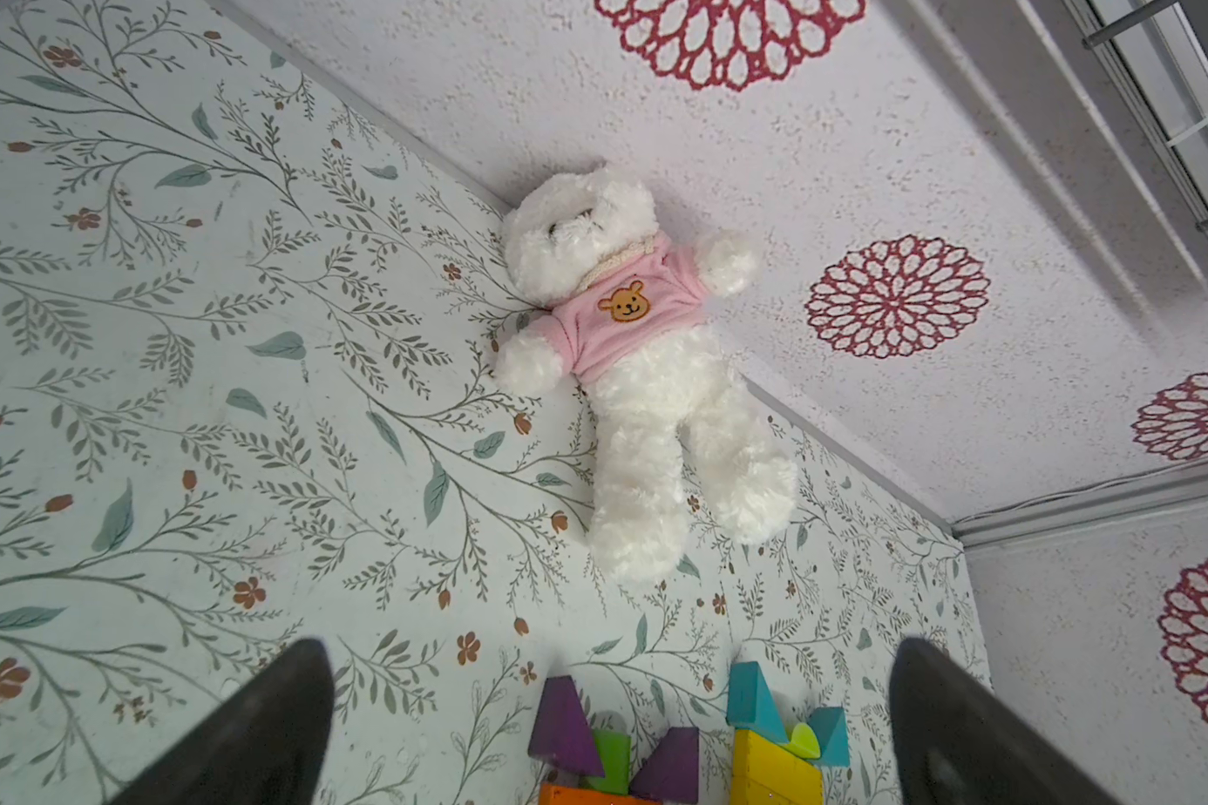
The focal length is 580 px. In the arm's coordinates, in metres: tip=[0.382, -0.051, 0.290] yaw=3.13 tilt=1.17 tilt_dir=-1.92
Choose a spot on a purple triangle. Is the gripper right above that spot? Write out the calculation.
Purple triangle: pixel (668, 779)
Going straight down, the gripper lands at: (255, 723)
Offset right in the picture: about 0.247 m
Offset up in the picture: about -0.025 m
Picture right, in the arm's axes = (cos(yaw), sin(yaw)) = (cos(3.13), sin(3.13)) = (-1.000, 0.012)
Picture up, in the arm's axes = (-sin(yaw), cos(yaw)) = (-0.012, -1.000)
Move = offset right * picture right + offset up * picture up = 0.247 * (-1.000, 0.012) + (-0.025) * (-0.012, -1.000) = (-0.247, 0.028) m
New position = tip + move = (0.382, -0.051) + (-0.247, 0.028) = (0.135, -0.023) m
Distance to move = sqrt((-0.247)^2 + 0.028^2) = 0.249 m
Lined up (within 0.02 m)? 0.249 >= 0.02, so no
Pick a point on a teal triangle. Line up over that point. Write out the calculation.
Teal triangle: pixel (749, 709)
Going straight down, the gripper lands at: (255, 723)
Offset right in the picture: about 0.332 m
Offset up in the picture: about 0.015 m
Picture right, in the arm's axes = (cos(yaw), sin(yaw)) = (cos(3.13), sin(3.13)) = (-1.000, 0.012)
Picture up, in the arm's axes = (-sin(yaw), cos(yaw)) = (-0.012, -1.000)
Move = offset right * picture right + offset up * picture up = 0.332 * (-1.000, 0.012) + 0.015 * (-0.012, -1.000) = (-0.332, -0.011) m
New position = tip + move = (0.382, -0.051) + (-0.332, -0.011) = (0.050, -0.062) m
Distance to move = sqrt((-0.332)^2 + (-0.011)^2) = 0.332 m
Lined up before the move (within 0.02 m)? 0.332 >= 0.02, so no
